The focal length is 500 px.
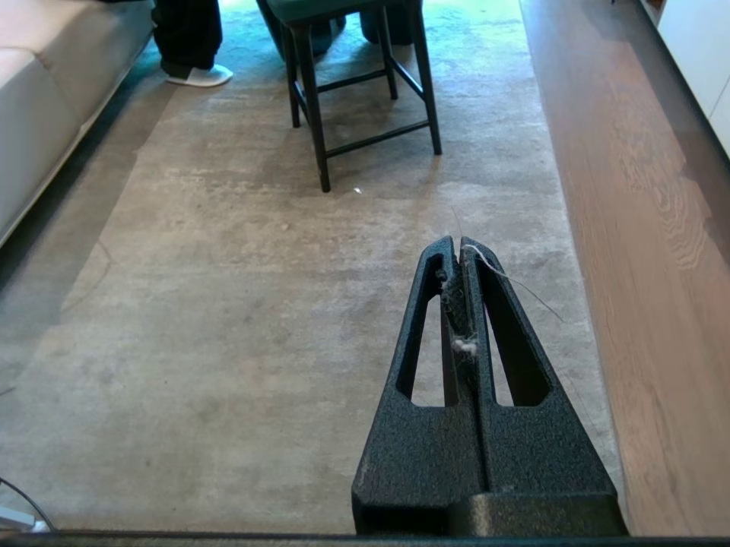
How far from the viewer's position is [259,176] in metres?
1.678

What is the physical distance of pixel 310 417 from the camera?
1.141 metres

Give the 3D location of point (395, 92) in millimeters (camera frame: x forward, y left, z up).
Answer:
(1855, -118, 686)

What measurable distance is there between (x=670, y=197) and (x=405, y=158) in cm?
85.3

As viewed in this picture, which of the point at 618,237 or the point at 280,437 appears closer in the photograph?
the point at 280,437

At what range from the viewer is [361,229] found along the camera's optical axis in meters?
1.480

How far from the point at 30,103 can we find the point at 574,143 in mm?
1689

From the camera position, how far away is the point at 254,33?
227.5 centimetres

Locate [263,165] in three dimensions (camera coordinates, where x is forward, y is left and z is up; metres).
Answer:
(1.709, 0.340, 0.367)

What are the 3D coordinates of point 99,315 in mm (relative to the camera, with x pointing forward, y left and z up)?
(1399, 717, -117)

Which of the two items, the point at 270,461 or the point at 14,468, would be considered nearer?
the point at 270,461

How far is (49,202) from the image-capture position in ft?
5.619

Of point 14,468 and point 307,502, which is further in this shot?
point 14,468

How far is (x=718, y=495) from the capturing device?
92.0 cm

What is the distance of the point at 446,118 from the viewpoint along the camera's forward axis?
1.757 metres

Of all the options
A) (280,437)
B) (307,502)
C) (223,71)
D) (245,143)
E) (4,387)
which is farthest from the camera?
(223,71)

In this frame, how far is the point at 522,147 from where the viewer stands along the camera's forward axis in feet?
5.347

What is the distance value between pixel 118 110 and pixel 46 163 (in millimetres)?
516

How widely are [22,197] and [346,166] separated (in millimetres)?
952

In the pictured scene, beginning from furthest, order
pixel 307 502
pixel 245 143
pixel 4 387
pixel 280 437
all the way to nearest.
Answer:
1. pixel 245 143
2. pixel 4 387
3. pixel 280 437
4. pixel 307 502

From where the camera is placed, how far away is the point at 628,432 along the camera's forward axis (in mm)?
1021

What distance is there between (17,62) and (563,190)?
65.05 inches

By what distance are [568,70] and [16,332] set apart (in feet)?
6.733
